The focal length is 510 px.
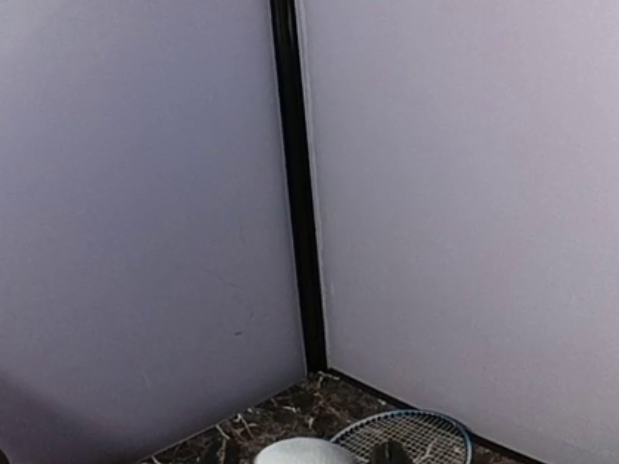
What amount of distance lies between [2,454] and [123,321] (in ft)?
1.763

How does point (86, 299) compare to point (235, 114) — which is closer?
point (86, 299)

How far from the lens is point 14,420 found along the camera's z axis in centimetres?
59.5

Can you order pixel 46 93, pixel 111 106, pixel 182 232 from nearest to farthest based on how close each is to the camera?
pixel 46 93 < pixel 111 106 < pixel 182 232

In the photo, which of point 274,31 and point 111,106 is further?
point 274,31

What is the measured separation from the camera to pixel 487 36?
549 mm

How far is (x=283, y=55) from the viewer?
2.604ft

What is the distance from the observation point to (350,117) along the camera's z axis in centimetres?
75.6

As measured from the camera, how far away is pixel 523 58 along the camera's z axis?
20.55 inches

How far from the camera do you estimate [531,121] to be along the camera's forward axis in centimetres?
53.9

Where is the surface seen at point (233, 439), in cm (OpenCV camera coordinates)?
(-11.5, 31.9, 72.7)

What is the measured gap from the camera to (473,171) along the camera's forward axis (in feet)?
2.024

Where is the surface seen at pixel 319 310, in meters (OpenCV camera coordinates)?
(0.018, 0.144, 0.924)

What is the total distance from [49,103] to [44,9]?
125mm

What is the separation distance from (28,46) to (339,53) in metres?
0.450

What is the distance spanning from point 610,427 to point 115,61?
31.87 inches

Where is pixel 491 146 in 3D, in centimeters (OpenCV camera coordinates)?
(22.4, -10.3, 58.8)

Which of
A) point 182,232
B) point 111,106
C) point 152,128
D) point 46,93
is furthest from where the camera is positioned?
point 182,232

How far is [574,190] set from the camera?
20.43 inches

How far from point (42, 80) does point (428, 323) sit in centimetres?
63.7

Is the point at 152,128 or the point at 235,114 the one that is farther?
the point at 235,114

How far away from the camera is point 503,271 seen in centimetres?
61.8

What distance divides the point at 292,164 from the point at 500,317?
1.378 ft
